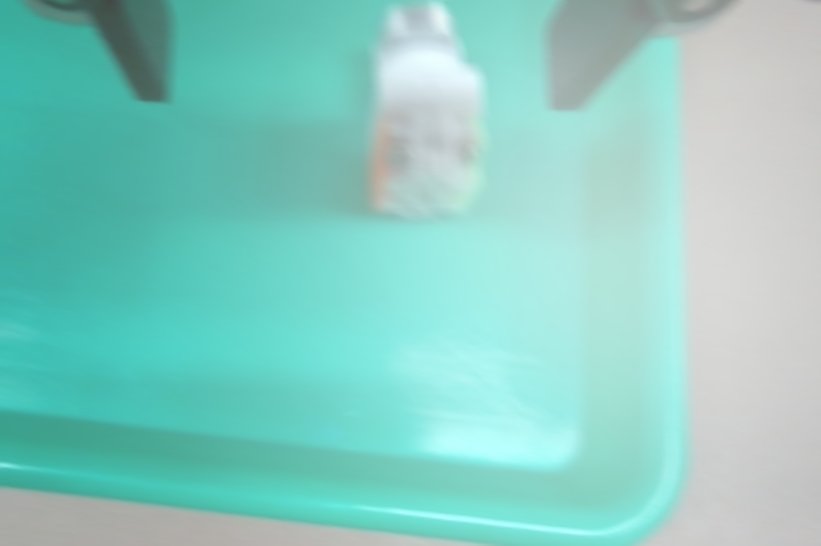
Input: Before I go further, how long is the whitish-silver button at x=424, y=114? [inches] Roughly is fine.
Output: About 3 inches.
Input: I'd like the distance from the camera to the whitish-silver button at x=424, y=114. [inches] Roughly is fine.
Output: Around 7 inches.
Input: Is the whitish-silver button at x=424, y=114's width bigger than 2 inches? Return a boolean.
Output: false
